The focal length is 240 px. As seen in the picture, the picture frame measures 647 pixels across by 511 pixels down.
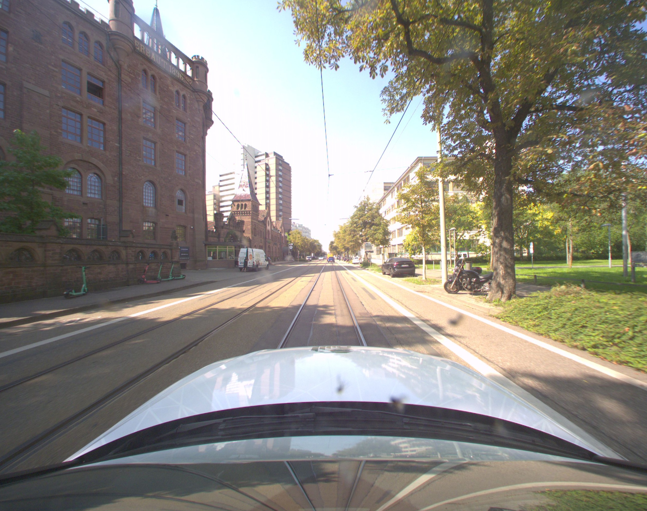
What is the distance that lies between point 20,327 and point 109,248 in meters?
6.59

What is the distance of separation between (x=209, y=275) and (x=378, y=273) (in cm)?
1550

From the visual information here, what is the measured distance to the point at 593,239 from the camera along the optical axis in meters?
33.1

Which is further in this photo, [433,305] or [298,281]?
[298,281]

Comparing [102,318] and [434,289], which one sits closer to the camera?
[102,318]

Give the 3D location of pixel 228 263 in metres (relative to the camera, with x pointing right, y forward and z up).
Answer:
(-12.01, 29.08, -1.11)

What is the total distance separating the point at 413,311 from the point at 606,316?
3.72m

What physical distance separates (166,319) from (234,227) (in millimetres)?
35818

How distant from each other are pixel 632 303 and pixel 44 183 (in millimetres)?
18392

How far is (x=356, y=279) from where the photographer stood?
16786 millimetres

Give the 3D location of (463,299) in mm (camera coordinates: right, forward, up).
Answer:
(4767, 8539, -1568)

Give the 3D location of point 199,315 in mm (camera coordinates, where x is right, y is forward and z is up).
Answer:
(-3450, 6490, -1634)

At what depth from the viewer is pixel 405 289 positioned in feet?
39.1

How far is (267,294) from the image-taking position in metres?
10.2

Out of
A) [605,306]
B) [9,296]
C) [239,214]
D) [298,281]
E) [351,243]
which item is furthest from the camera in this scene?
[351,243]

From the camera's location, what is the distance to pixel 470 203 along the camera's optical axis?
83.2 feet

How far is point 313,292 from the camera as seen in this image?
10.5 m

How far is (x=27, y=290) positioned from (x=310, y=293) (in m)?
9.86

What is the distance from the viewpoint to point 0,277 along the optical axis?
302 inches

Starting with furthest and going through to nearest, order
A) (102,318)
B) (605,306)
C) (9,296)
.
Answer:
(9,296), (102,318), (605,306)

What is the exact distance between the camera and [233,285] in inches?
548

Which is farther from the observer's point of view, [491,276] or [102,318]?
[491,276]

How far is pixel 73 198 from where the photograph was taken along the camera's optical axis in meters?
17.9
